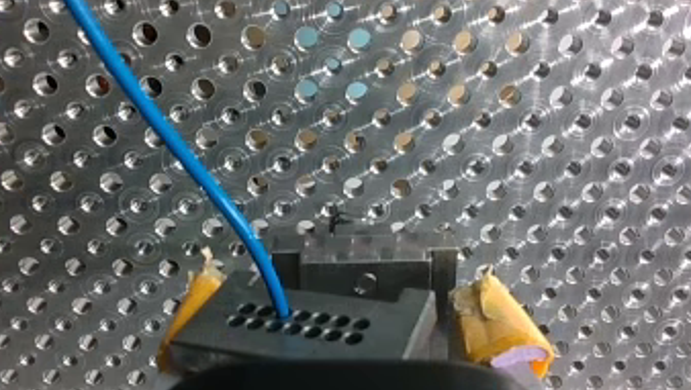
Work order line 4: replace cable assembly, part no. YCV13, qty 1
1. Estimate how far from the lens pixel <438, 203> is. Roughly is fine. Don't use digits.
Twenty-six centimetres.
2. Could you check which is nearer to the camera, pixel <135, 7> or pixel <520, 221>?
Pixel <135, 7>.
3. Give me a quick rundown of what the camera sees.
A blue cable runs down from the top left into a dark block with two rows of holes. Behind it is a shiny metal surface full of round holes. Pieces of yellowish tape or wrapping sit on either side of the block.
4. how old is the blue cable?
The photo doesn't show how old the cable is.
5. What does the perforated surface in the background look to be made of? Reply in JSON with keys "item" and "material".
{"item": "perforated surface", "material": "metal"}
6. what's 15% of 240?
36
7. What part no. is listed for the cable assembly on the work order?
YCV13
